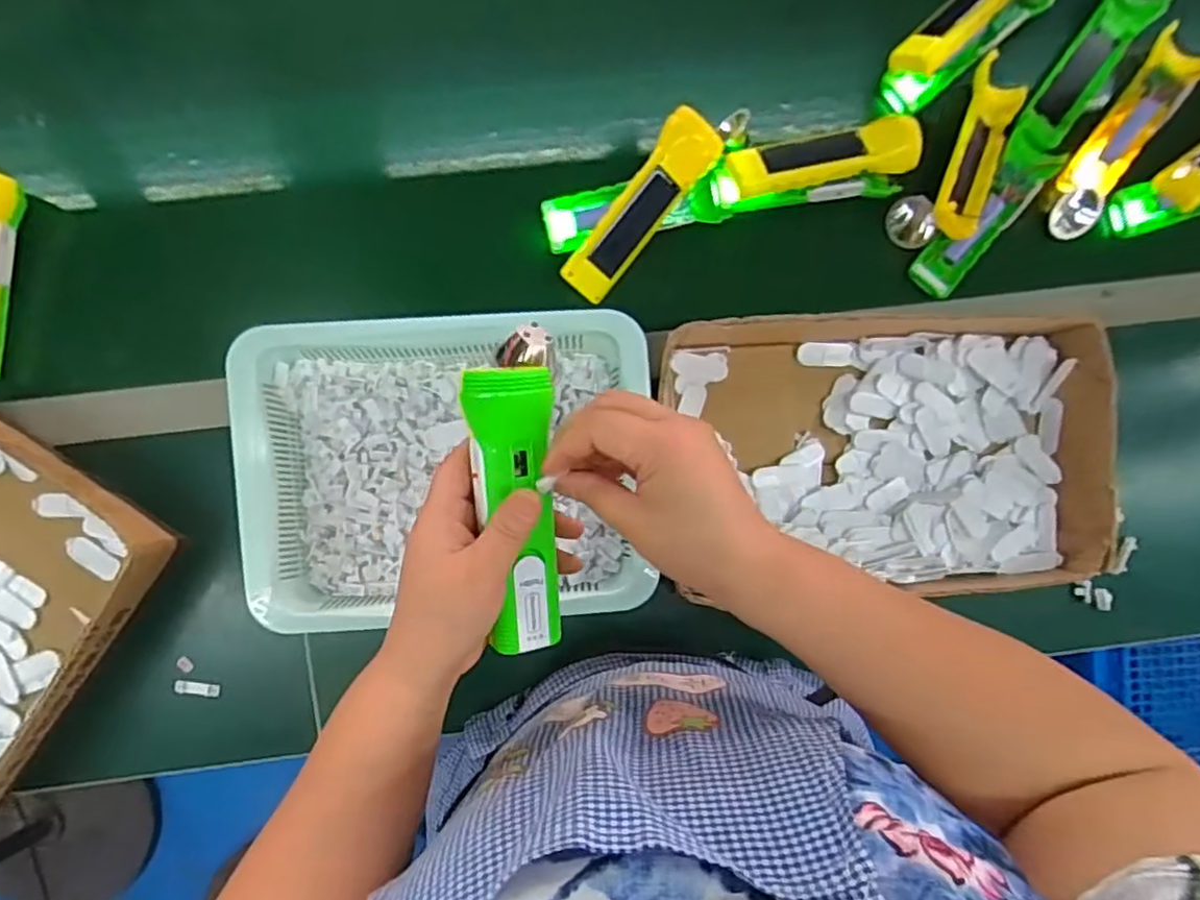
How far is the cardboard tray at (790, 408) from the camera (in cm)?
60.0
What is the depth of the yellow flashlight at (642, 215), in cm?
58.7
